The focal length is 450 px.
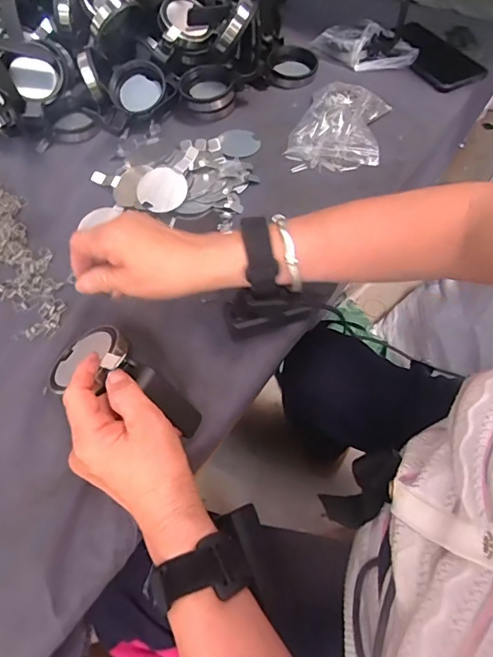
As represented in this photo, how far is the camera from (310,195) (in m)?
0.511

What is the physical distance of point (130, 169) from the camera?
50.1 centimetres

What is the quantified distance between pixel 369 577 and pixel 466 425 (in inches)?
6.35

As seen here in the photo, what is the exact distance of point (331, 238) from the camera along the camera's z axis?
1.140 feet

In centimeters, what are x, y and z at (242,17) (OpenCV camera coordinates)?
(-0.5, -37.1, 50.4)

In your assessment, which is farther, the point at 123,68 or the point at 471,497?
the point at 123,68

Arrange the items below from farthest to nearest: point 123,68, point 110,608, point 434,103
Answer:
point 434,103 → point 123,68 → point 110,608

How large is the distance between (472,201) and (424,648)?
27.1 cm

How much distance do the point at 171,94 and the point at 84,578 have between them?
1.736 ft

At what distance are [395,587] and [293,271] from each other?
0.708 ft

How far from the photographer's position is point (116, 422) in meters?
0.323

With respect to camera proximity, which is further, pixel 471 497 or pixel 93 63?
pixel 93 63

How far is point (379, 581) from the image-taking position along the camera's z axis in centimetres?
35.8

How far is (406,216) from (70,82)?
478mm

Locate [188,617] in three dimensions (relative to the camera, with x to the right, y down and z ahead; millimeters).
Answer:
(-34, 165, 280)

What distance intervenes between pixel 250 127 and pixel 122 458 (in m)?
0.438

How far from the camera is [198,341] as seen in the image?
42.6 cm

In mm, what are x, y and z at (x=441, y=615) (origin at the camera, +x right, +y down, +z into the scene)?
(98, 143, 245)

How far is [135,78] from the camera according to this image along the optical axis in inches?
22.12

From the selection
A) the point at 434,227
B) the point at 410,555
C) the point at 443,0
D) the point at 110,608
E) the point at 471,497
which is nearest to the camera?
the point at 471,497

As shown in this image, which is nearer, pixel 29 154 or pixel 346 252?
pixel 346 252

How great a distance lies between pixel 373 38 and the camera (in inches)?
23.87

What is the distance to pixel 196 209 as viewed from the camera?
490 millimetres
